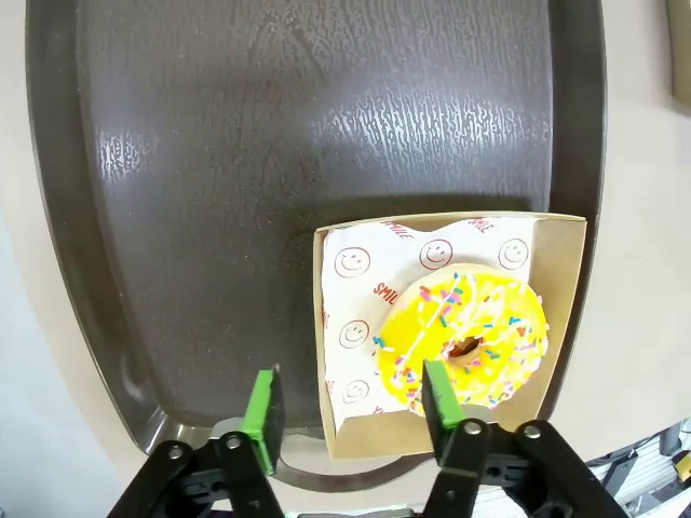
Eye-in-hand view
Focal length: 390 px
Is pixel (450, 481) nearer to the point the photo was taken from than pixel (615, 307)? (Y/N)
Y
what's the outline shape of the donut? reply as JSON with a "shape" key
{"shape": "ring"}
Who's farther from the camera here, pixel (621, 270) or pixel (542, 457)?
pixel (621, 270)
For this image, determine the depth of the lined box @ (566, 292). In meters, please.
approx. 0.19 meters
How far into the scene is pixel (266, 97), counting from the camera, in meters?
approx. 0.17 meters
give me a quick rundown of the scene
A dark tray sits on a pale surface, with an open cardboard box at its lower right. The box has a smiley-print paper liner and holds a yellow-iced donut with sprinkles. Two black gripper fingers with green tips reach in from the bottom edge.
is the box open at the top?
Yes, the box is open at the top.
